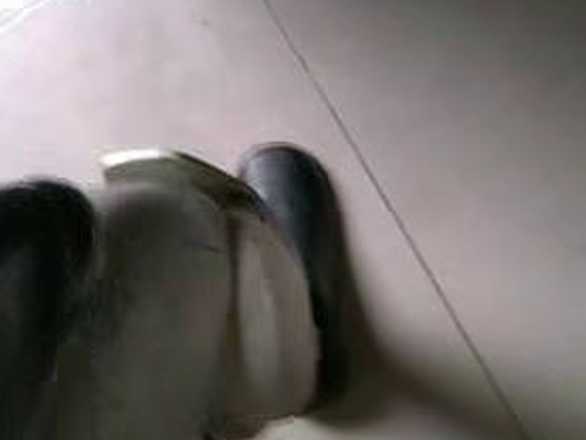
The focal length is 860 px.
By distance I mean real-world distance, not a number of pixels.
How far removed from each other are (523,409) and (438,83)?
240 millimetres

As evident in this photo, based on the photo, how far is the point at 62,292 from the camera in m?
0.10

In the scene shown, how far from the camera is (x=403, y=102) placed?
1.989 ft

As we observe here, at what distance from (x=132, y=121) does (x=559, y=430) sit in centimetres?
38.0

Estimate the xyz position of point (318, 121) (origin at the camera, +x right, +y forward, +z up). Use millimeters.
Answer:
(18, 614, 72)

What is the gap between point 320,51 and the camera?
0.61 metres

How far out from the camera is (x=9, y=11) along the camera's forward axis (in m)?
0.63

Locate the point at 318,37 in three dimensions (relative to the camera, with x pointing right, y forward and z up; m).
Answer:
(0.018, 0.607, 0.132)

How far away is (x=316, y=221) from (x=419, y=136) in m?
0.10

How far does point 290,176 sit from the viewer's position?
0.61m

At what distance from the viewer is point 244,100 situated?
0.62 m

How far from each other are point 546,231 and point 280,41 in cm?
23.3

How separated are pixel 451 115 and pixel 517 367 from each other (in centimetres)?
18.5

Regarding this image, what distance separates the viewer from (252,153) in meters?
0.62

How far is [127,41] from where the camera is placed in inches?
24.47

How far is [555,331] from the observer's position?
61.0 centimetres

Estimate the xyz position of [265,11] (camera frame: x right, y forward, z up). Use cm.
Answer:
(-2.0, 60.9, 15.1)
